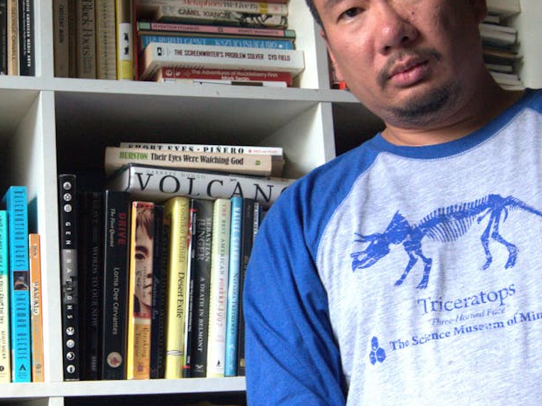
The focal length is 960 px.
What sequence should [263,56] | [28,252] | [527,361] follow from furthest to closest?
1. [263,56]
2. [28,252]
3. [527,361]

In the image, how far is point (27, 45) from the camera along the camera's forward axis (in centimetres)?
137

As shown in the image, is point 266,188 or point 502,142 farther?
point 266,188

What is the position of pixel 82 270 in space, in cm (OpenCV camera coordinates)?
(-26, 9, 133)

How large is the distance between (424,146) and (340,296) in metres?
0.22

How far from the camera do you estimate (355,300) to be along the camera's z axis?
3.88ft

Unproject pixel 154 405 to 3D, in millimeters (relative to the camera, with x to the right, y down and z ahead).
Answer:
(-171, 299, 1408)

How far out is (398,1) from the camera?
1226mm

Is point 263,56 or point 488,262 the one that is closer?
point 488,262

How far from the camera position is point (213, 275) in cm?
140

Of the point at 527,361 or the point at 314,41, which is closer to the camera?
the point at 527,361

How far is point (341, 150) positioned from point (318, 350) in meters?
0.68

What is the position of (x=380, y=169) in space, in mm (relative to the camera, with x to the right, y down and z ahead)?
(139, -43, 1273)

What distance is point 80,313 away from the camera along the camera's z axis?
1312 millimetres

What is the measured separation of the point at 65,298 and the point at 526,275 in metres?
0.59

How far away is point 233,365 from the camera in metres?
1.38

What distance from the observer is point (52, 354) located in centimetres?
125

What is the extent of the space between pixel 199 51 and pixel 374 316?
21.6 inches

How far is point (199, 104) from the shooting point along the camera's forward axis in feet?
4.80

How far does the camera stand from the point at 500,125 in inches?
48.8

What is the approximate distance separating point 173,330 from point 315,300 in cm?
25

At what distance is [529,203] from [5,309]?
2.22ft

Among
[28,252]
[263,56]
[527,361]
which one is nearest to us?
[527,361]
